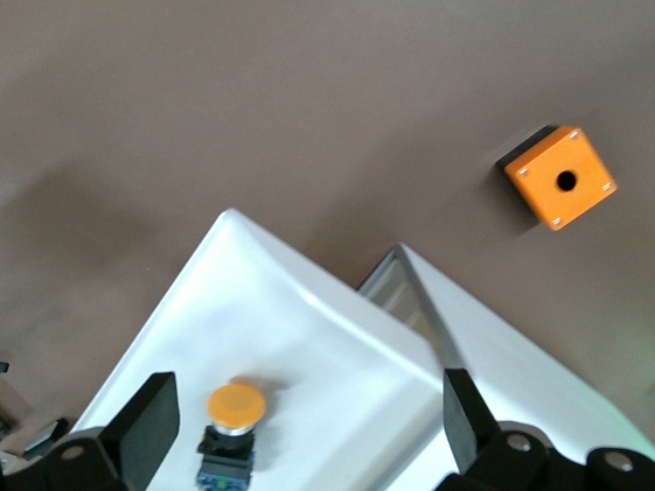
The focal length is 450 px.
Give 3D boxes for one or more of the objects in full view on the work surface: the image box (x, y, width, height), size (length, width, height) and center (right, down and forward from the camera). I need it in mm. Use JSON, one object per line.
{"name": "orange box", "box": [497, 126, 121, 105], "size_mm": [86, 80, 64], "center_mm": [231, -75, 461]}

